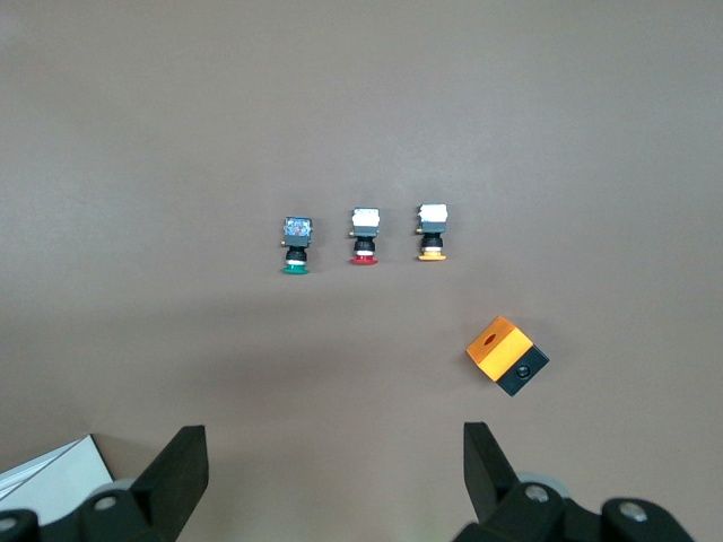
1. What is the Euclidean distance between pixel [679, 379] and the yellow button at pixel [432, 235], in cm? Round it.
Somewhere around 44 cm.
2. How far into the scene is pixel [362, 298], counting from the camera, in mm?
652 mm.
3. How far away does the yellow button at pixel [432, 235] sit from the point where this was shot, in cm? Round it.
The camera is 62 cm from the yellow button at pixel [432, 235].
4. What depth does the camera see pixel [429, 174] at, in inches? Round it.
25 in, roughly.
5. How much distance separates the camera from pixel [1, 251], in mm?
648 mm.
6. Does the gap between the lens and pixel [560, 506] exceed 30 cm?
no
